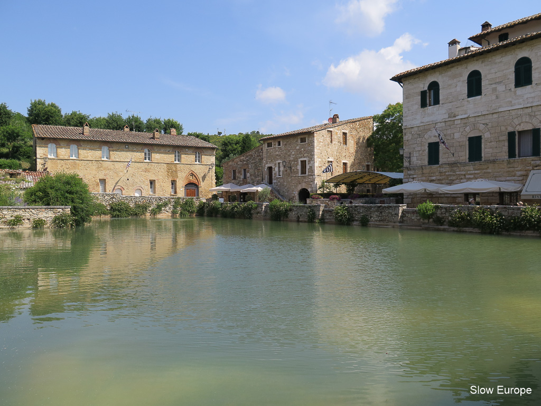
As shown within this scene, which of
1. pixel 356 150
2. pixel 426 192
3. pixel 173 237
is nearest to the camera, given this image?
pixel 173 237

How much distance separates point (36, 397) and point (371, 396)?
2863mm

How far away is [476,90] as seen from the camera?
71.4ft

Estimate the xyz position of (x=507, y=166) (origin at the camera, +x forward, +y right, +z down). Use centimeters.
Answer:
(2042, 1152, -176)

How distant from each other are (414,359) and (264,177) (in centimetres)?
3576

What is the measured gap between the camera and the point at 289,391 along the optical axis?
3664mm

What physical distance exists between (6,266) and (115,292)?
421 cm

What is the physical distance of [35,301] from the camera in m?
6.67

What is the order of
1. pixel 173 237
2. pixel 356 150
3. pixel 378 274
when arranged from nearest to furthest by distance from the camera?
pixel 378 274 < pixel 173 237 < pixel 356 150

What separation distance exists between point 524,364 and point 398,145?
33.7 meters

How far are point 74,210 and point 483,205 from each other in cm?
2062

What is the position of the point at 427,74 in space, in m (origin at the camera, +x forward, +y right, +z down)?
(23.98, 8.95, -7.35)

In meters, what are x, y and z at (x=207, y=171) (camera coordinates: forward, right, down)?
(43.69, -6.51, -3.32)

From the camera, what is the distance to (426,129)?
79.3 ft

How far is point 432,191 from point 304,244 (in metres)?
10.4

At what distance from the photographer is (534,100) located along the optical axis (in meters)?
19.5

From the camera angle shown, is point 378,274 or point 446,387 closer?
point 446,387

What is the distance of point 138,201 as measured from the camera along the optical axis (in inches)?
1414

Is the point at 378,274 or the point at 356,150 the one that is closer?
the point at 378,274

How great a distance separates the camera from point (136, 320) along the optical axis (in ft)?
18.6

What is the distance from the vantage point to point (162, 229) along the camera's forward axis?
72.9 ft

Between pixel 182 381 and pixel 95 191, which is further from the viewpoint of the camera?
pixel 95 191

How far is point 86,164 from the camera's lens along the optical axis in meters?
37.8
